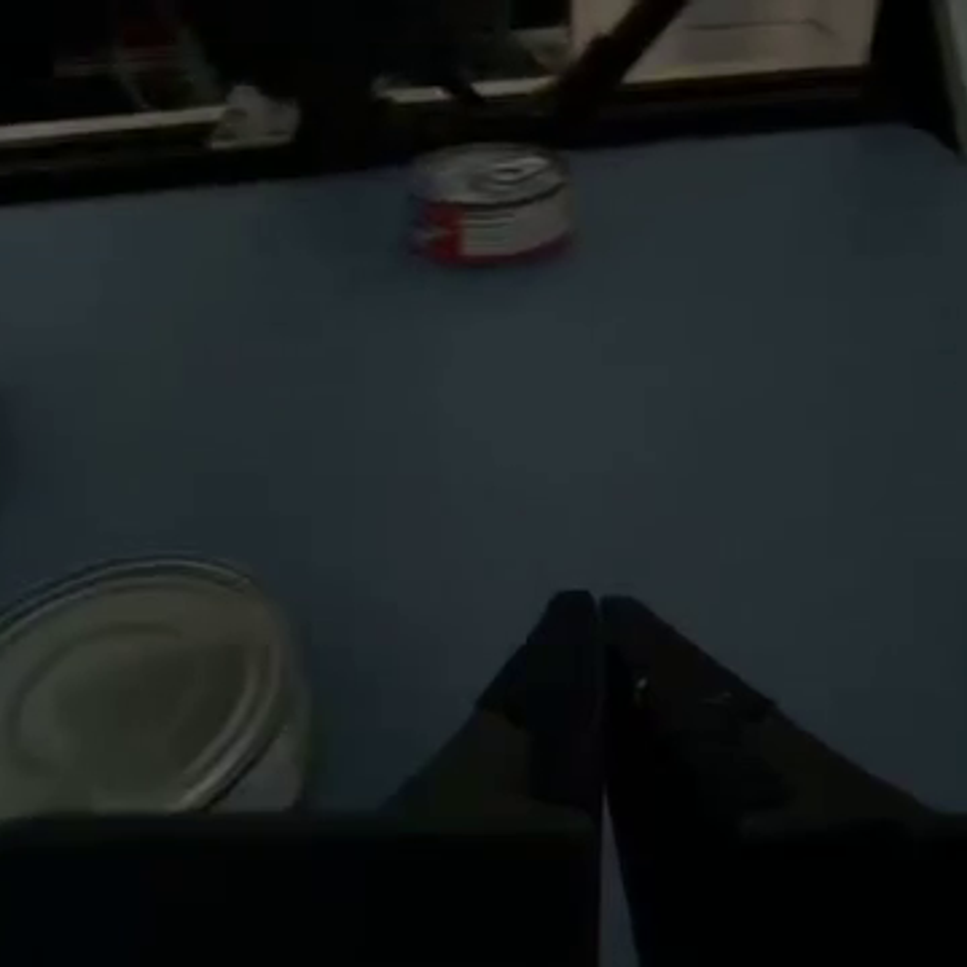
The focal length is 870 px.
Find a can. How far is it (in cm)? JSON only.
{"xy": [492, 216], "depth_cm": 40.3}
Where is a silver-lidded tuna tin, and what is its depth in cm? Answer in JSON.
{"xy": [111, 702], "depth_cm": 18.5}
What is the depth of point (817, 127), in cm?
55.8
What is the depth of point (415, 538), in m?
0.27
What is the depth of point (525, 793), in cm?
6.0
